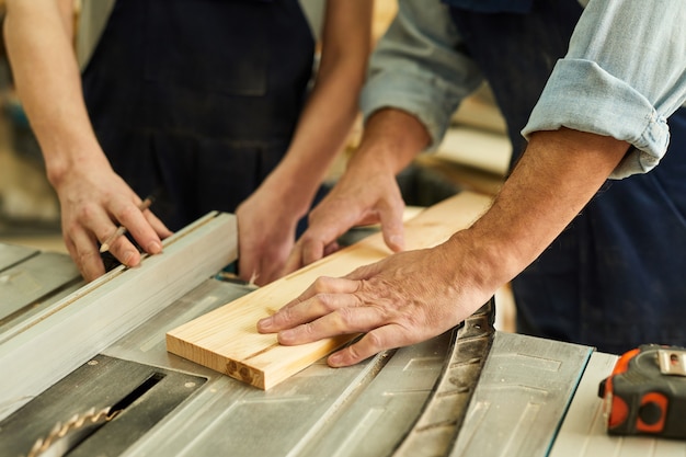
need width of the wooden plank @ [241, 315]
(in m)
0.110 metres.
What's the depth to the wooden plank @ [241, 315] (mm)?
1595 millimetres.
